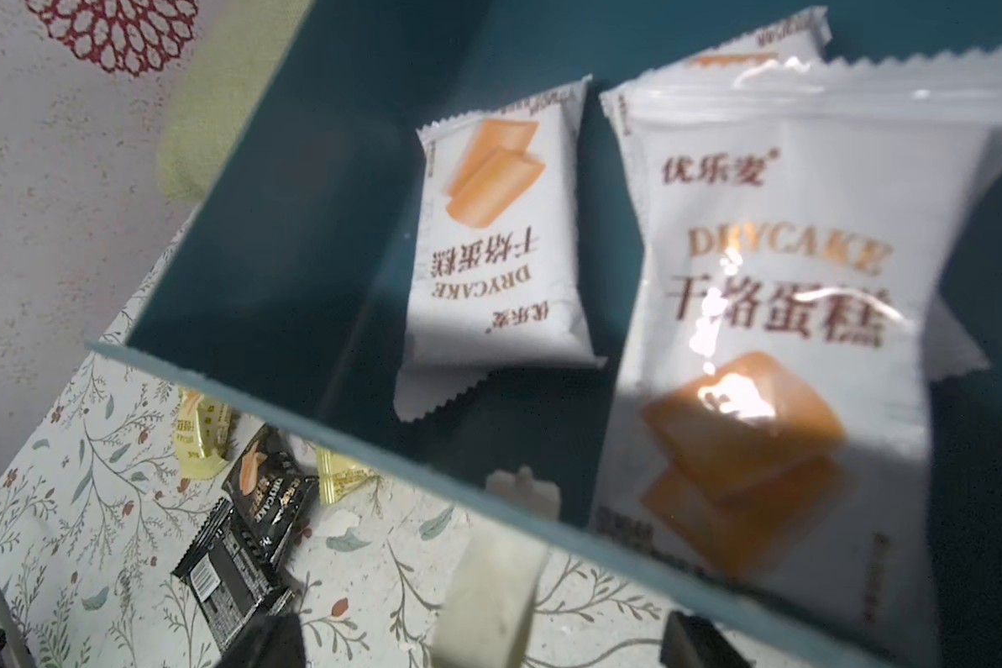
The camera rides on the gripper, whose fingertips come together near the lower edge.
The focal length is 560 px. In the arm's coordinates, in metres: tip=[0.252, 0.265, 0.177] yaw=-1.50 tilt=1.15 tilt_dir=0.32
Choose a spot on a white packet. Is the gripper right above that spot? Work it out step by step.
White packet: pixel (820, 177)
Where the gripper would land: (484, 652)
Gap right in the picture ≈ 0.067 m
Gap up in the picture ≈ 0.052 m
Picture right, in the arm's axes = (cos(yaw), sin(yaw)) = (cos(-1.50), sin(-1.50)) = (0.071, -0.997)
Picture up, in the arm's axes = (-sin(yaw), cos(yaw)) = (0.997, 0.071)
Move = gap right × picture right + gap up × picture up = 0.067 × (0.071, -0.997) + 0.052 × (0.997, 0.071) = (0.057, -0.063) m
New position = tip + move = (0.252, 0.265) + (0.057, -0.063) = (0.309, 0.202) m
Distance to move = √(0.057² + (-0.063)²) = 0.085 m
Lined up (within 0.02 m)? 0.085 ≥ 0.02, so no
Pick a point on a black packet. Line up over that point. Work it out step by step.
Black packet: pixel (238, 586)
Where the gripper would land: (484, 652)
Gap right in the picture ≈ -0.235 m
Gap up in the picture ≈ 0.061 m
Picture right, in the arm's axes = (cos(yaw), sin(yaw)) = (cos(-1.50), sin(-1.50)) = (0.071, -0.997)
Picture up, in the arm's axes = (-sin(yaw), cos(yaw)) = (0.997, 0.071)
Move = gap right × picture right + gap up × picture up = -0.235 × (0.071, -0.997) + 0.061 × (0.997, 0.071) = (0.044, 0.239) m
New position = tip + move = (0.252, 0.265) + (0.044, 0.239) = (0.296, 0.504) m
Distance to move = √(0.044² + 0.239²) = 0.243 m
Lined up before moving (within 0.02 m)? 0.243 ≥ 0.02, so no
